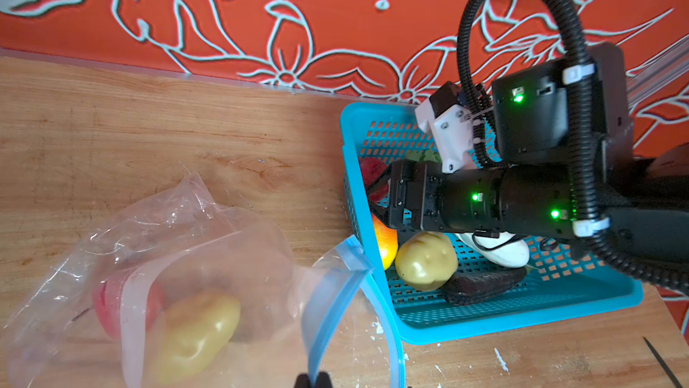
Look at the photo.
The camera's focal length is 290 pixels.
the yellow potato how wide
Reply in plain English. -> Approximately 54mm.
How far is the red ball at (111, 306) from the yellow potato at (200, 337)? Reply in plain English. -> About 83mm apart.
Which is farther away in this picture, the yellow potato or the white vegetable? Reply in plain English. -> The white vegetable is farther.
